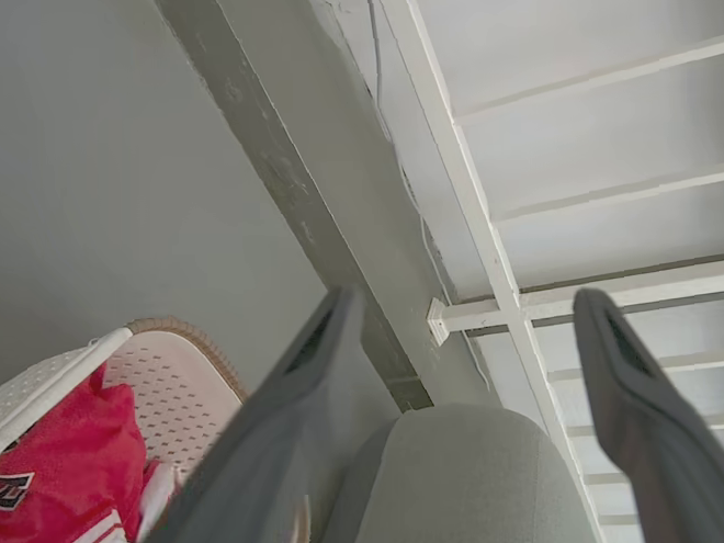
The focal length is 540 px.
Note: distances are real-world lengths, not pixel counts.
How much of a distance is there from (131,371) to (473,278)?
2.789 feet

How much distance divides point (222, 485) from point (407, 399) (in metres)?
0.961

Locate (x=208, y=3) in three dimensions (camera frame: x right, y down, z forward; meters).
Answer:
(-0.181, -0.321, 0.674)

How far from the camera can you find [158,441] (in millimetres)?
549

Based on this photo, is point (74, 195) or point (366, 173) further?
point (366, 173)

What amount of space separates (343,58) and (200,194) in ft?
1.357

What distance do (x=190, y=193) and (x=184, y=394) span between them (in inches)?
10.79

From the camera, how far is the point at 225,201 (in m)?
0.734

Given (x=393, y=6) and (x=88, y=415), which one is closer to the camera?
(x=88, y=415)

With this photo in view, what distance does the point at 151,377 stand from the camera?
19.65 inches

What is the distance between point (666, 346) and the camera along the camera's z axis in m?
1.108

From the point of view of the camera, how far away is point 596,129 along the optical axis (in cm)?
98.2

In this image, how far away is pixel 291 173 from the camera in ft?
2.568

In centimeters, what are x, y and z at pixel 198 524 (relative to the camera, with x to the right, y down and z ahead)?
(-1.9, 2.9, 6.5)

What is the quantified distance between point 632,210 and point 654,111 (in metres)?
0.199

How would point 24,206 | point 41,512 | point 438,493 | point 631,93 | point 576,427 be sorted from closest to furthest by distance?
1. point 41,512
2. point 24,206
3. point 438,493
4. point 631,93
5. point 576,427

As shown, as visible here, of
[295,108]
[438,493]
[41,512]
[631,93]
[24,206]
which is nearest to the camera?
[41,512]

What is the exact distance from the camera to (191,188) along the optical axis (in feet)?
2.245

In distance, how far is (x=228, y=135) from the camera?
0.762 meters

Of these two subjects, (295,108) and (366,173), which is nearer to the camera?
(295,108)

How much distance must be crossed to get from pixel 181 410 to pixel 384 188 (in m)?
0.585

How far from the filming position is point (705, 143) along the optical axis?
36.63 inches

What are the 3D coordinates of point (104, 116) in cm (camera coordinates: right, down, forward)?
(-26.5, -16.1, 60.1)
